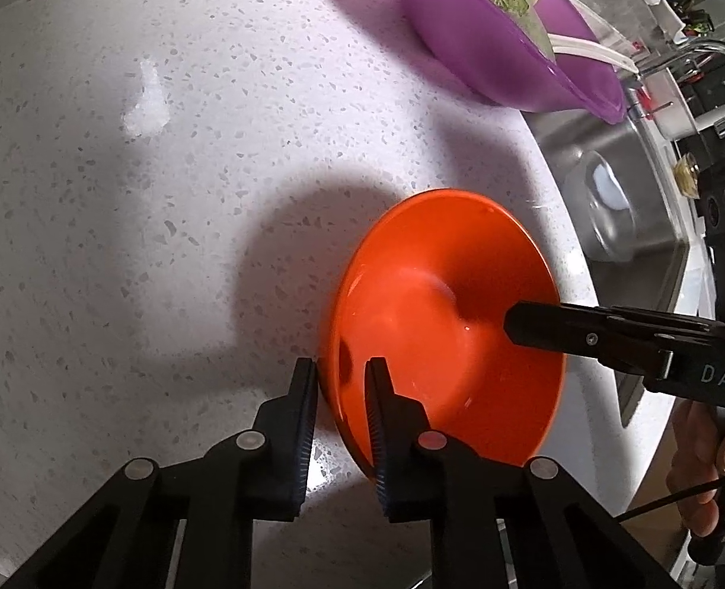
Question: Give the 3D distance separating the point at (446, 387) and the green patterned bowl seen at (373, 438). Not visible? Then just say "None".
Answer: None

